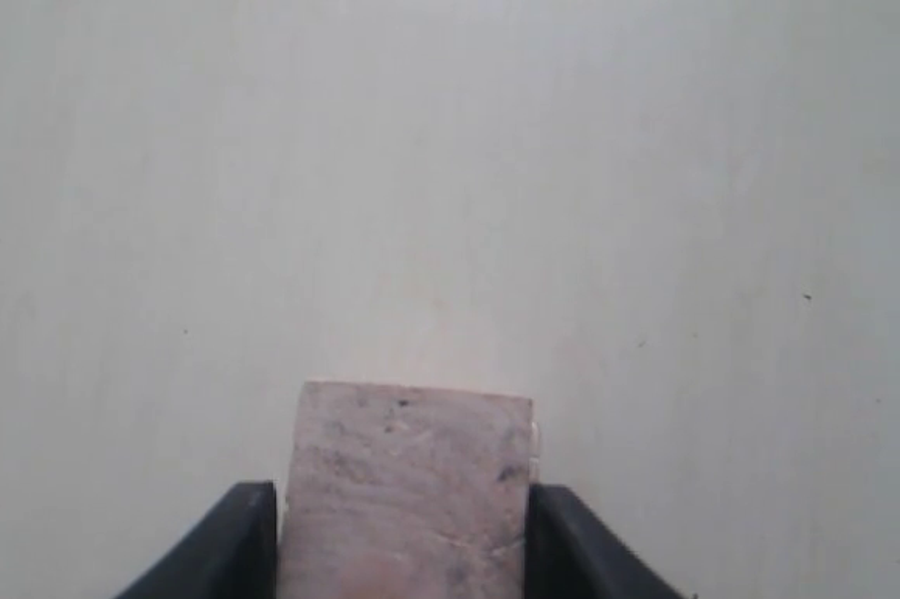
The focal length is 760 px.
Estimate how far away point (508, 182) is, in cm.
37.6
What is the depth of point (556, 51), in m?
0.39
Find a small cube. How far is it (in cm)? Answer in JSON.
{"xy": [401, 547], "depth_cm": 9.8}
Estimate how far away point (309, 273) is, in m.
0.37
